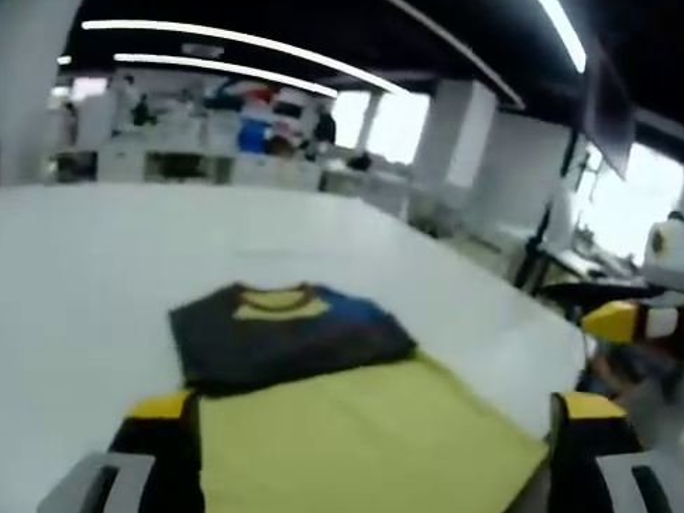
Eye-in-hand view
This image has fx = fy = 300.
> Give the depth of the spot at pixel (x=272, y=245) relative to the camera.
approximately 66.1 cm
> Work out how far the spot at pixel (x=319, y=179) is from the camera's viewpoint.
approximately 274.9 cm
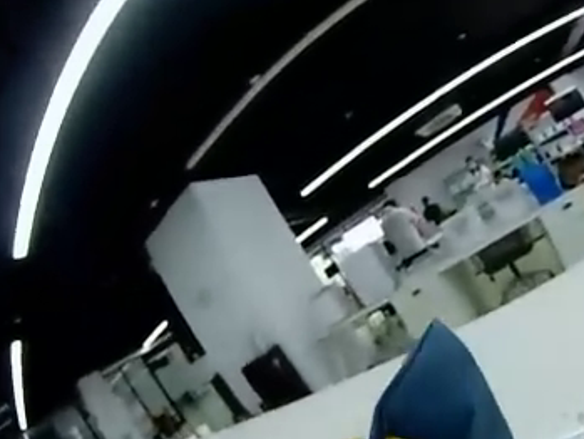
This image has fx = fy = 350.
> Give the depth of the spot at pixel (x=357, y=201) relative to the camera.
approximately 701.2 cm
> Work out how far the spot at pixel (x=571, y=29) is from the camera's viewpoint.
approximately 453.7 cm
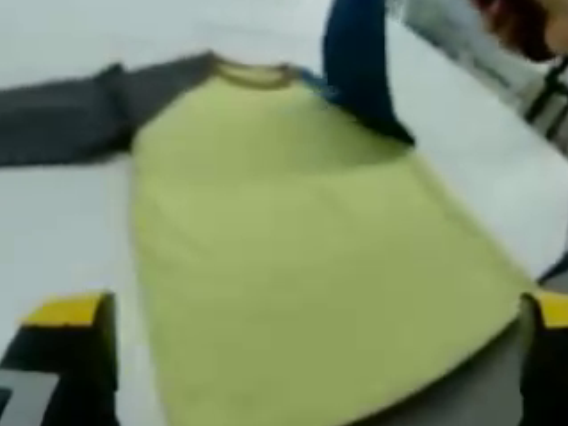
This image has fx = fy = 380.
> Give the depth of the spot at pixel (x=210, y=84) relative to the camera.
approximately 43.1 cm
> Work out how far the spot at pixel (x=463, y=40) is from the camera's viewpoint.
approximately 295.0 cm
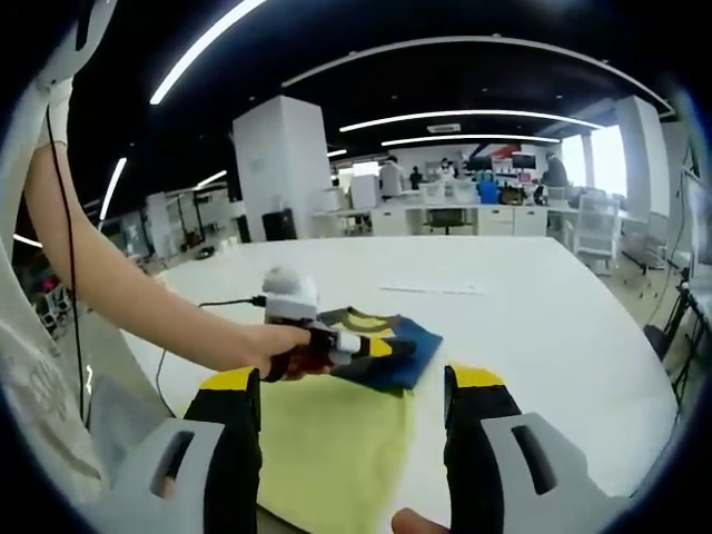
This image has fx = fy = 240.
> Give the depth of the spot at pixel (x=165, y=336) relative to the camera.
approximately 17.6 cm
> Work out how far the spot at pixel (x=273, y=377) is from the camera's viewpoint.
approximately 25.8 cm
